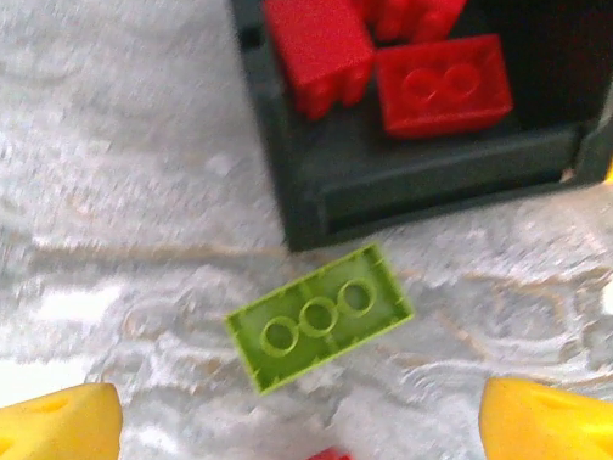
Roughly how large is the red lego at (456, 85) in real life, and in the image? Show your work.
Physical size ~ 4.9 cm
Edges: (379, 96), (506, 78)
Apparent size = sqrt((506 - 379)**2 + (96 - 78)**2) = 128 px
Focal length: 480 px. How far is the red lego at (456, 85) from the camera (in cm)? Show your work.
Depth = focal length * physical size / apparent size = 480 * 4.9 / 128 = 18.4 cm
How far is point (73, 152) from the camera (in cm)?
21.1
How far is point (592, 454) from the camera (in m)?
0.06
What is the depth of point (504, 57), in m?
0.20
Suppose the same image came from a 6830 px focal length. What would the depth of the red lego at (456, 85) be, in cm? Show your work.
Depth = focal length * physical size / apparent size = 6830 * 4.9 / 128 = 261.5 cm
